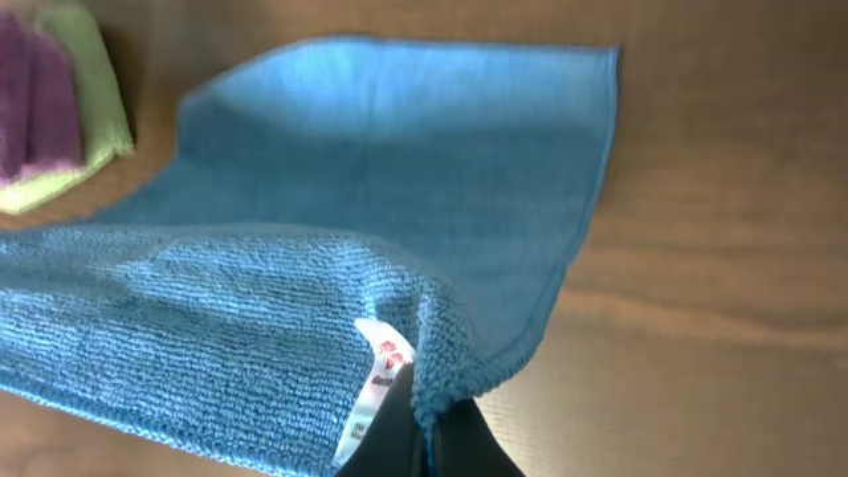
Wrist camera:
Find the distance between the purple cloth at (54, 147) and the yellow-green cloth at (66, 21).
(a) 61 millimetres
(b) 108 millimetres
b
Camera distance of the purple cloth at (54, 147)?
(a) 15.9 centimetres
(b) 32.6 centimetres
b
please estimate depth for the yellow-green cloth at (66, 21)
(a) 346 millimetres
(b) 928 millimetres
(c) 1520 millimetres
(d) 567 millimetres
a
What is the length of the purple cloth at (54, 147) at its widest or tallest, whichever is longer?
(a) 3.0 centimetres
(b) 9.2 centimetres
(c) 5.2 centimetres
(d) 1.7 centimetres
b
